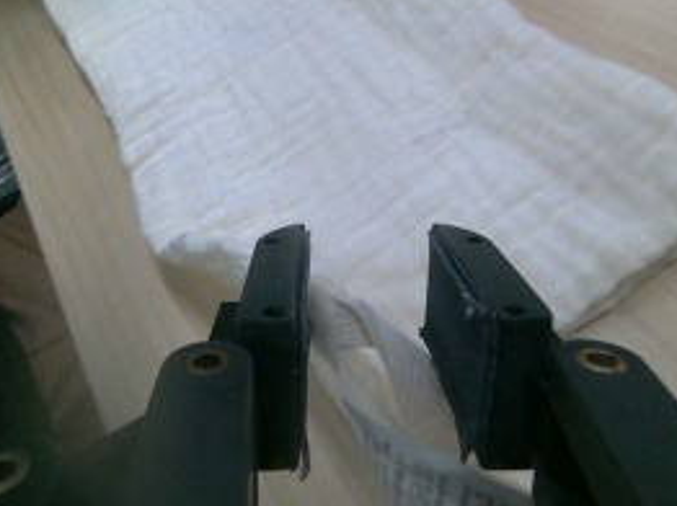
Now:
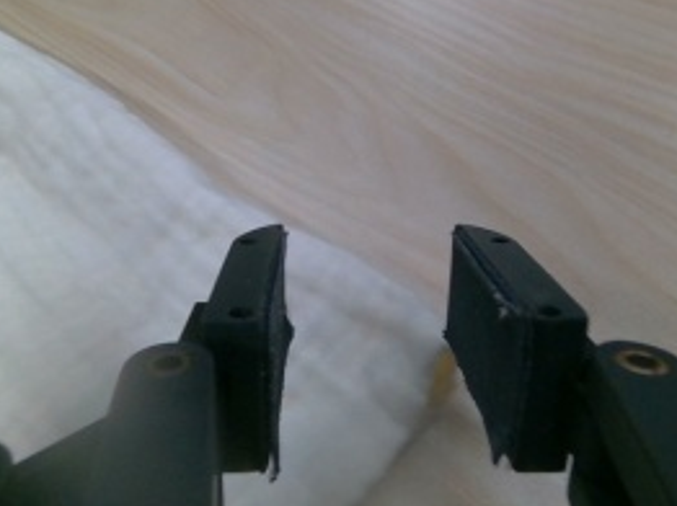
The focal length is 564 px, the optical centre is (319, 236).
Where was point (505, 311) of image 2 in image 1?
on the gripper
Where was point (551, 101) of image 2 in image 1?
out of view
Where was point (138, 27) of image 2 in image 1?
out of view
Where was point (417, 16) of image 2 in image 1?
out of view
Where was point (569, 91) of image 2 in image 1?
out of view
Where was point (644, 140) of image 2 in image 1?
out of view
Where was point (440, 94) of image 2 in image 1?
out of view
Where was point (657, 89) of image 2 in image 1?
out of view
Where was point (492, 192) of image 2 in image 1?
out of view
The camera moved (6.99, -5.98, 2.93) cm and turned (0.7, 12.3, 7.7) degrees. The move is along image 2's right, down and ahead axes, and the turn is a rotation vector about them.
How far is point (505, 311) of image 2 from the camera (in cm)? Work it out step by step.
Same point in image 1: it moves with the camera, so can't triangulate
Depth by eye ≈ 7.6 cm
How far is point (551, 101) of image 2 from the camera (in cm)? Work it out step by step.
Same point in image 1: out of view, so can't triangulate
Depth by eye ≈ 16.7 cm
